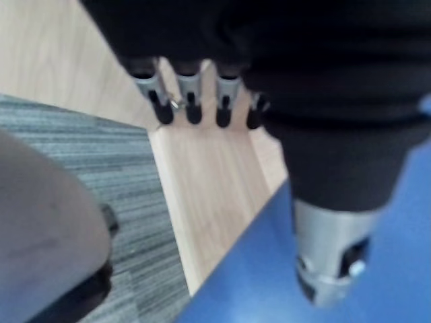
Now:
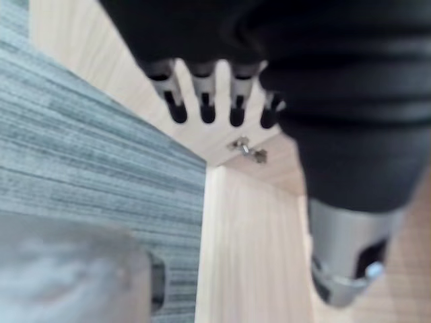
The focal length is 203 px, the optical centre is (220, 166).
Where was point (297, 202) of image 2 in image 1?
[249, 138]
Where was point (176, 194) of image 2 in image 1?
[125, 171]
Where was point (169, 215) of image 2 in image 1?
[125, 193]
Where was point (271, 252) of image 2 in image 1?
[233, 190]
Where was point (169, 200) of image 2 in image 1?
[119, 178]
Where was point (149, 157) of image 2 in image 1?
[77, 143]
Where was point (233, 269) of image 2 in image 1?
[201, 217]
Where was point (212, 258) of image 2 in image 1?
[180, 215]
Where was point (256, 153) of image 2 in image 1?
hidden
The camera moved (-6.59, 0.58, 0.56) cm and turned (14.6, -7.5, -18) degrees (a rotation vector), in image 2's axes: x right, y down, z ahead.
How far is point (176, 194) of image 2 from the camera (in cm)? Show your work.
Same point in image 1: (125, 171)
Lens distortion: small
Without the rotation = (125, 171) rotated by (-14.6, 7.5, 18) degrees = (149, 197)
Parallax in x = 149 - 176 = -27 px
Pixels from centre = 149 - 220 = -71 px
Depth = (focal length * move right - pixels from centre * move ahead) / parallax = (203 * (-6.59) - (-71) * 0.56) / (-27) = (-1337.77 - (-39.76)) / (-27) = -1298.01 / (-27) = 48.1 cm
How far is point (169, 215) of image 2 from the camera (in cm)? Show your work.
Same point in image 1: (125, 193)
Lens distortion: small
Without the rotation = (125, 193) rotated by (-14.6, 7.5, 18) degrees = (140, 217)
Parallax in x = 140 - 169 = -29 px
Pixels from centre = 140 - 220 = -80 px
Depth = (focal length * move right - pixels from centre * move ahead) / parallax = (203 * (-6.59) - (-80) * 0.56) / (-29) = (-1337.77 - (-44.8)) / (-29) = -1292.97 / (-29) = 44.6 cm
